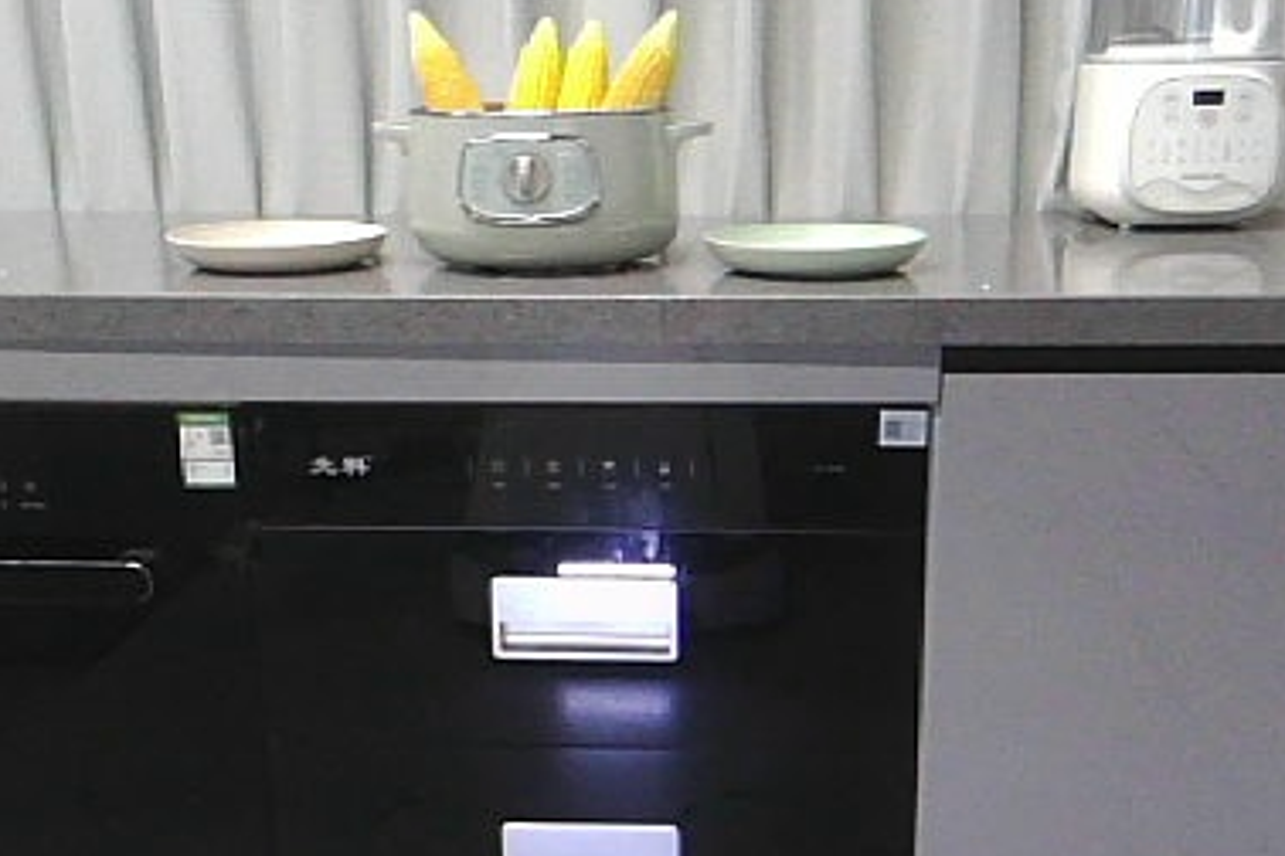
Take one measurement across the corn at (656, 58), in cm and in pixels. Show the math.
Physical size ≈ 8.7 cm
Endpoints: (628, 106), (679, 21)
Size in pixels = √((679 - 628)² + (106 - 21)²) = 99 px
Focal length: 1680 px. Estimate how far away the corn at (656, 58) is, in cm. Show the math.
Distance from the camera = focal length × physical size / size in pixels = 1680 × 8.7 / 99 = 147.6 cm
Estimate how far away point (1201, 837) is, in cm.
149.6
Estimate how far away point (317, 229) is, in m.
1.609
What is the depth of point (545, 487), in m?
1.423
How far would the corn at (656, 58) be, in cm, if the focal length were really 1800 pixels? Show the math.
Distance from the camera = focal length × physical size / size in pixels = 1800 × 8.7 / 99 = 158.2 cm
